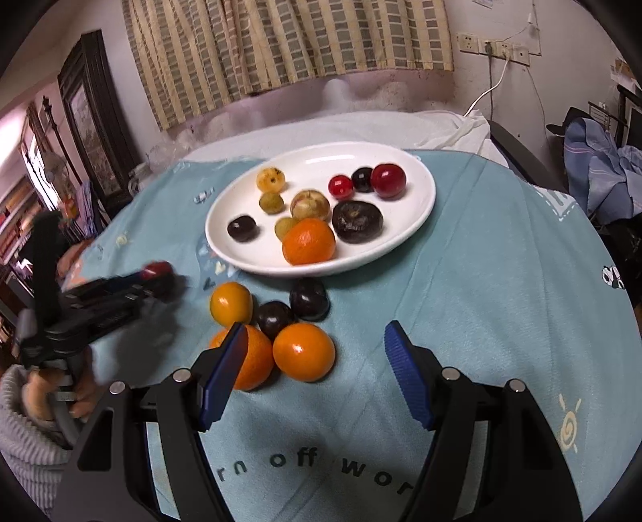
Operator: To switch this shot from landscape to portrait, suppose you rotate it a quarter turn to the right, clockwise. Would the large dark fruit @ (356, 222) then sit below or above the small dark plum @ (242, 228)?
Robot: below
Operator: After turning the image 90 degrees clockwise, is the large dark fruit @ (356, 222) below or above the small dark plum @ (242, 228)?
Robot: below
